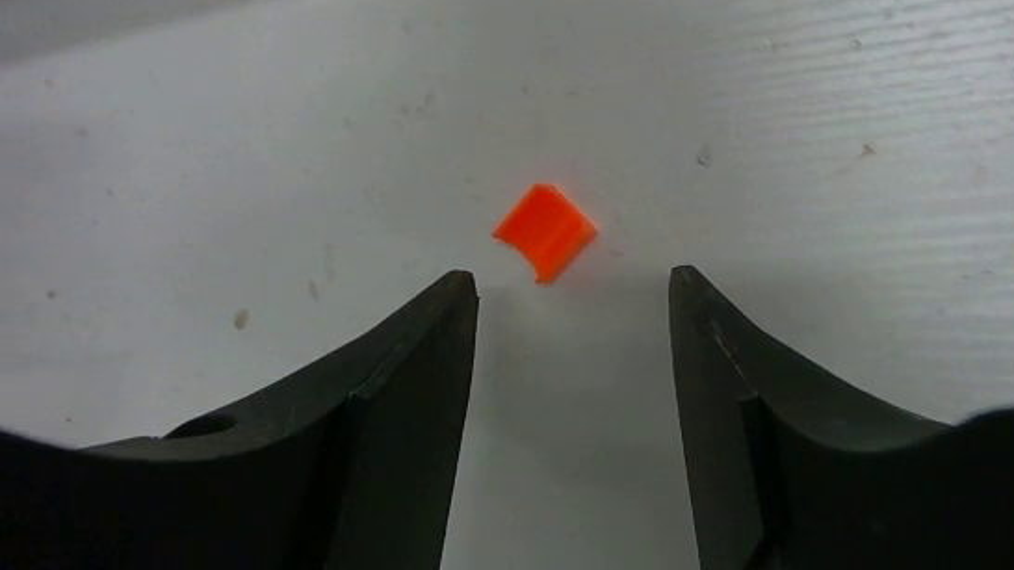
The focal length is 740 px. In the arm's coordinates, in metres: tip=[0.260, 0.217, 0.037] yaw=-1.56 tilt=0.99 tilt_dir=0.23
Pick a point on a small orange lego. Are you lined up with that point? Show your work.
Small orange lego: at (546, 225)
Spot straight below the gripper: (598, 280)
Gap right in the image: about -0.010 m
Gap up in the image: about 0.012 m
Image right, in the arm's axes = (cos(yaw), sin(yaw)) = (cos(-1.56), sin(-1.56)) = (0.011, -1.000)
Image up, in the arm's axes = (-sin(yaw), cos(yaw)) = (1.000, 0.011)
Move = gap right * image right + gap up * image up = -0.010 * (0.011, -1.000) + 0.012 * (1.000, 0.011) = (0.012, 0.010) m
Target = tip + move = (0.260, 0.217) + (0.012, 0.010) = (0.272, 0.227) m
Distance to move = sqrt(0.012^2 + 0.010^2) = 0.016 m
Lined up (within 0.02 m)? 0.016 < 0.02, so yes
